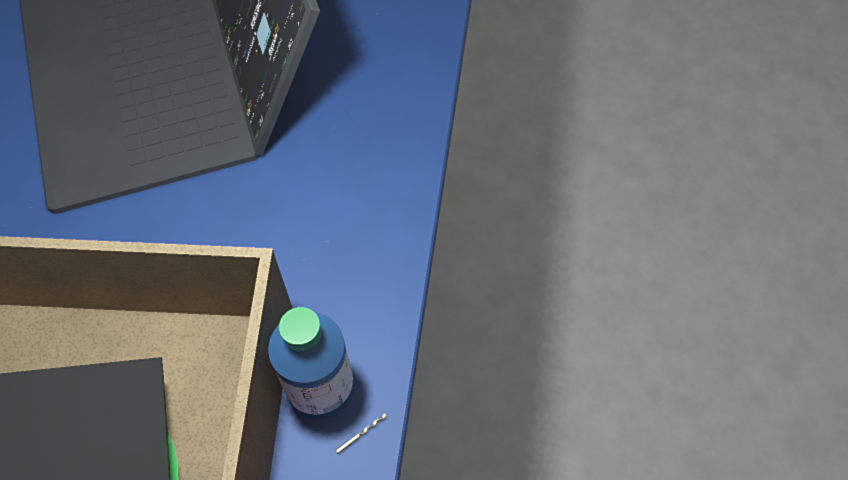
**Which of the bottle at [312, 363] or the laptop at [155, 88] is the shorter distance from the camera? Use a full sentence.**
Of the two, the bottle at [312, 363] and the laptop at [155, 88], the one nearest the camera is the bottle.

**Answer this for the image: the point at [131, 79] closer to the camera than the point at [468, 143]? (yes/no)**
Yes

**Not the pixel distance, the real one: how far is the point at [289, 372] from the laptop at [155, 88]? Round it. Use a full sentence.**
As the crow flies, the point at [289, 372] to the laptop at [155, 88] is 16 inches.

**How much extra depth does the point at [594, 450] have over the point at [289, 372]? Round it. Use a full sentence.**
The point at [594, 450] is farther from the camera than the point at [289, 372] by 37 inches.

**need distance the bottle at [312, 363] to the point at [138, 197]
Round it. Use a full sentence.**
A straight line from the bottle at [312, 363] to the point at [138, 197] would be 12 inches long.

**How much extra distance from the camera does the point at [762, 187] have compared with the point at [138, 197]? Round it. Use a full sentence.**
The front-to-back separation from the point at [138, 197] back to the point at [762, 187] is 40 inches.

**Please tell me the depth of the point at [68, 161] as seen from the camera. Round it. Use a full sentence.**
The camera sees the point at [68, 161] at a depth of 34 inches.

